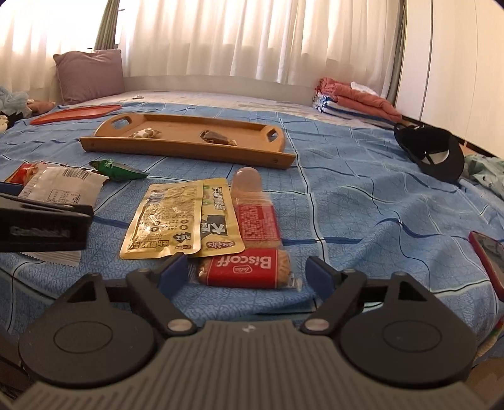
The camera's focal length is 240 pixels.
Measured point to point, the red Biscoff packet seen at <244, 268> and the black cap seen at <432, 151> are 0.798 meters apart.
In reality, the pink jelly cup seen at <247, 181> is 0.033 meters wide.
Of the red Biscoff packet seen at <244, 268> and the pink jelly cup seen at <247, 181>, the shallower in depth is the red Biscoff packet.
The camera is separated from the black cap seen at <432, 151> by 0.608 meters.
